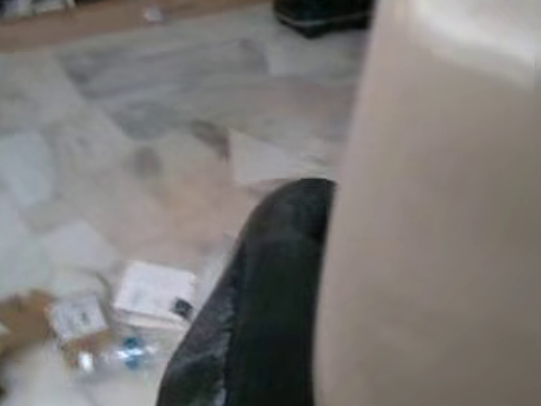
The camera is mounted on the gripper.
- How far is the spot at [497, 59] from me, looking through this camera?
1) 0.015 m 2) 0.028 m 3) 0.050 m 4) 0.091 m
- 3)
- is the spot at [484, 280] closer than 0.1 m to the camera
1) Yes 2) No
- 1)
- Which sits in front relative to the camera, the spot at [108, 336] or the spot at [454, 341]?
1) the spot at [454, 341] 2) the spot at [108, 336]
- 1)
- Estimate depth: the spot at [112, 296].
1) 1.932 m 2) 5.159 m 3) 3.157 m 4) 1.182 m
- 4)
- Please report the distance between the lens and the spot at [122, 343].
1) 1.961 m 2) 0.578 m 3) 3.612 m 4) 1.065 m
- 4)
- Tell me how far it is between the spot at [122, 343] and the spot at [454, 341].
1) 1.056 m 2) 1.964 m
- 1)
